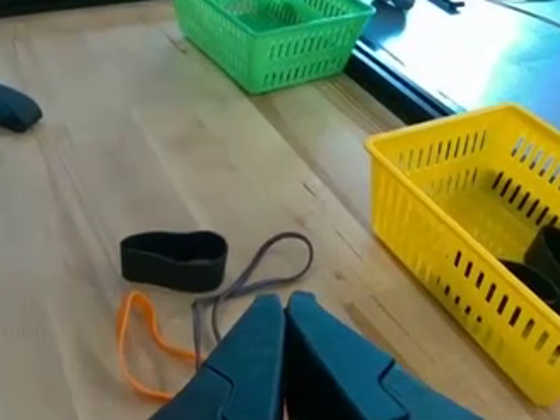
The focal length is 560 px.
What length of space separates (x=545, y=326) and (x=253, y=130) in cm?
23.0

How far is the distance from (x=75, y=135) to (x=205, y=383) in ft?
1.08

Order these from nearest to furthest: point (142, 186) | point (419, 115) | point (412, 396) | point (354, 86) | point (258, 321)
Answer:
point (412, 396), point (258, 321), point (142, 186), point (419, 115), point (354, 86)

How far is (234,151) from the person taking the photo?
371 mm

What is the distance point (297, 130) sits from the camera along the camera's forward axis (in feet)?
1.31

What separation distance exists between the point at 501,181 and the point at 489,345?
0.407ft

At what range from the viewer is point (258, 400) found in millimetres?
63

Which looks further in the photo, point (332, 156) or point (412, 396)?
point (332, 156)

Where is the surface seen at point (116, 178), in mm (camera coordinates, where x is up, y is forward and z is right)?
(19, 335, -100)

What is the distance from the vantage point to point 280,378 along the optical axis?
0.07m

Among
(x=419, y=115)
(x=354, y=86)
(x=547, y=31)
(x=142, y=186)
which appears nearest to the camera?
(x=142, y=186)

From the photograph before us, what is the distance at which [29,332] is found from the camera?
0.25 meters

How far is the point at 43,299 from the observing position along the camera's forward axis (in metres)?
0.26

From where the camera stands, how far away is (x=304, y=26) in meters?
0.40

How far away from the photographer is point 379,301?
28.7 cm

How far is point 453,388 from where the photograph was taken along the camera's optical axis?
0.834 ft

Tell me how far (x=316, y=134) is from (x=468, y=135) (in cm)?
10.6

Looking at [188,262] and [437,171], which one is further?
[437,171]

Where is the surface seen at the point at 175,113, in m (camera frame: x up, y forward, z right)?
(0.069, 0.397, -0.076)

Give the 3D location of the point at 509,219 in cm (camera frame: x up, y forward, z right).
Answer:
(-0.6, 34.3, 13.6)

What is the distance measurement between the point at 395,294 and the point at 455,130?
0.10 meters

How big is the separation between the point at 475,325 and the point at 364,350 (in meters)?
0.21

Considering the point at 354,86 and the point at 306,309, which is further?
the point at 354,86
